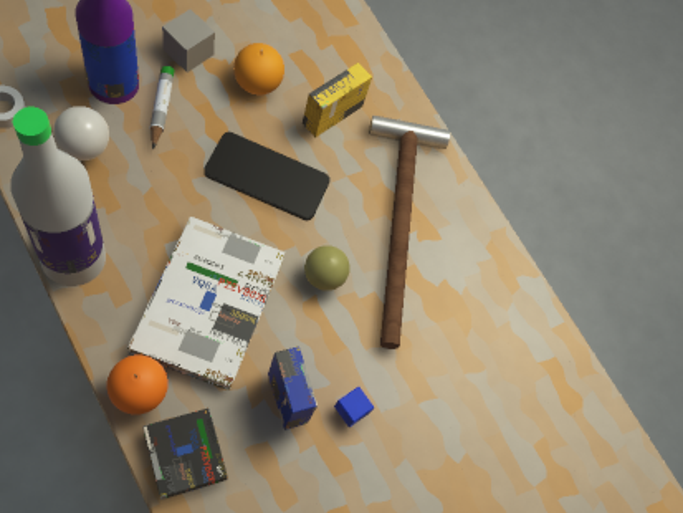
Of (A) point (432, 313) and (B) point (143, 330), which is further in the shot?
(A) point (432, 313)

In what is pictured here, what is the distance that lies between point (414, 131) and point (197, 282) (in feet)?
1.21

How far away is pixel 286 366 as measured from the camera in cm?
91.5

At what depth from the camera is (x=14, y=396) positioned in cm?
175.6

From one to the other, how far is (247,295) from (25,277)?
3.406 feet

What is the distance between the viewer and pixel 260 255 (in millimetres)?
1036

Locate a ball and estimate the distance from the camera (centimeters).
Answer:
(326, 267), 100.9 centimeters

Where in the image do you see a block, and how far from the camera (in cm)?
(354, 406), 96.7 cm

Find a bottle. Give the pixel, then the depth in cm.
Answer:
(108, 38), 99.2 cm

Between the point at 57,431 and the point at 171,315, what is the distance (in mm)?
903

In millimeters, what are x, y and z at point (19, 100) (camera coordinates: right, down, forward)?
(-411, -199, 1070)

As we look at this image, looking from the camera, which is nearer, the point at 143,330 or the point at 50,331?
the point at 143,330

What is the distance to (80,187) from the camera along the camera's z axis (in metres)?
0.84

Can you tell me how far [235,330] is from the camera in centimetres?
99.1

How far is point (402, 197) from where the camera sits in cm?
110.0

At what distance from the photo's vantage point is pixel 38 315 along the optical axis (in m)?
1.83

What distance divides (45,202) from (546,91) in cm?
179.0

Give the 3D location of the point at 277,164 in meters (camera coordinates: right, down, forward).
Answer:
(-0.086, -0.122, 1.108)

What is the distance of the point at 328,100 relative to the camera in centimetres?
108.7
